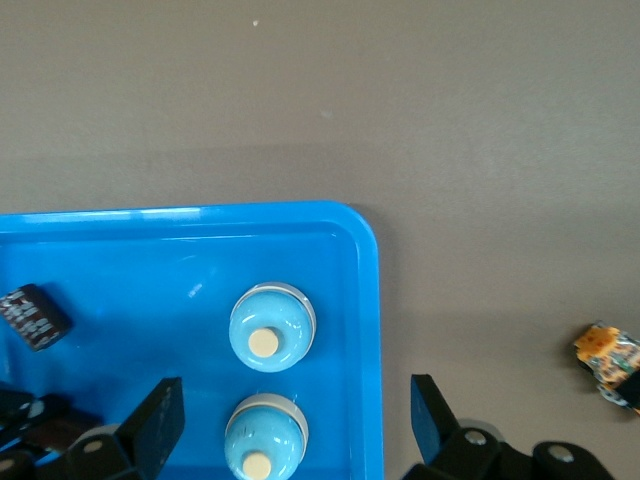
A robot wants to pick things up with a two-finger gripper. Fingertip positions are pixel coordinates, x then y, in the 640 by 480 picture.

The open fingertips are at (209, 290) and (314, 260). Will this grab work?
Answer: No

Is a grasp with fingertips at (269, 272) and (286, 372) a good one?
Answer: Yes

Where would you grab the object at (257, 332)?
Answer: [[226, 290], [322, 353]]

